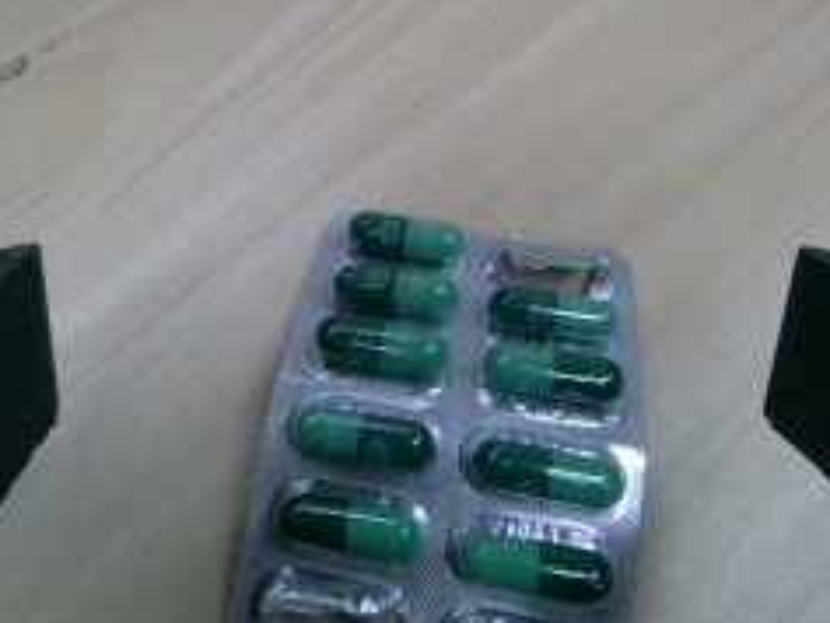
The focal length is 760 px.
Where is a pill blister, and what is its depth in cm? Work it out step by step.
Position in the image: (443, 523)
Edges: (267, 422), (641, 455)
Span in pixels = √((641 - 267)² + (455 - 422)²) = 375 px
True span ≈ 6.0 cm
Depth = focal length × true span / span in pixels = 760 × 6.0 / 375 = 12.2 cm
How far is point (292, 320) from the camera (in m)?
0.14
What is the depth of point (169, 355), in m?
0.14
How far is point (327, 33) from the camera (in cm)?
17.7
